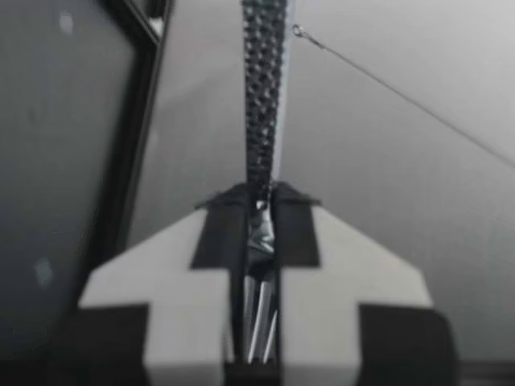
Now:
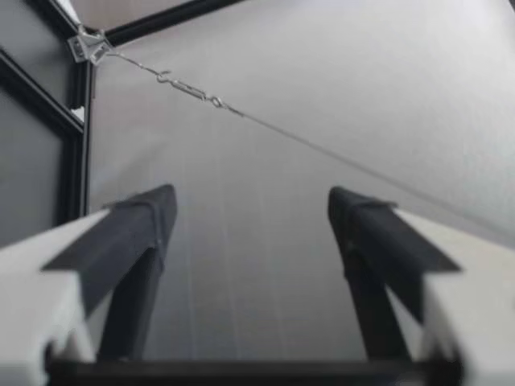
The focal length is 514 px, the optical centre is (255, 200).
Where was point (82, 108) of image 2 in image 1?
[160, 19]
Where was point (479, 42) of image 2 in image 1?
out of view
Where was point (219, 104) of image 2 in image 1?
[299, 33]
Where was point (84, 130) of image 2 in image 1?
[159, 43]
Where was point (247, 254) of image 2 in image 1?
[306, 188]
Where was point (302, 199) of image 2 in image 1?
[372, 142]
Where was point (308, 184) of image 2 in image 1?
[381, 127]
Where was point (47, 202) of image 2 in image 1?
[114, 106]
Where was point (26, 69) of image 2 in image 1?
out of view
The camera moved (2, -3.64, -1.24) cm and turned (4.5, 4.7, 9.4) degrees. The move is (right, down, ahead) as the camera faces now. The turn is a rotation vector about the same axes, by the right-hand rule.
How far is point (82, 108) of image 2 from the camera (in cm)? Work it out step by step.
In image 1: (160, 19)
Lens distortion: small
Without the rotation = (160, 19) rotated by (-4.5, -4.7, -9.4) degrees = (93, 81)
Shift in y = 81 - 108 = -27 px
Pixels from centre = 81 - 200 = -119 px
Depth = (focal length × move down - pixels from centre × move ahead) / shift = (514 × (-3.64) - (-119) × (-1.24)) / (-27) = (-1870.96 - 147.56) / (-27) = -2018.52 / (-27) = 74.8 cm
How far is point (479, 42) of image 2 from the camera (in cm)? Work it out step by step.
In image 1: out of view, so can't triangulate
Estimated depth ≈ 61.2 cm
